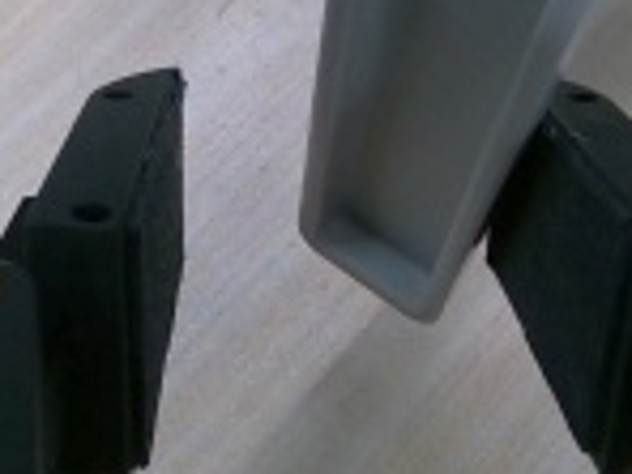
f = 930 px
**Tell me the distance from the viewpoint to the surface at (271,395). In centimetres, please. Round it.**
14 centimetres.

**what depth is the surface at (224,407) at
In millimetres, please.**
140 millimetres.

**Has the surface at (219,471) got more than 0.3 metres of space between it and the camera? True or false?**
False.

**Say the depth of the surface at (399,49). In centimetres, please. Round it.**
9 centimetres.

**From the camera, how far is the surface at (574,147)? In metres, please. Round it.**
0.09 metres.

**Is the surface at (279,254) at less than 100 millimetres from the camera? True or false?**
False.

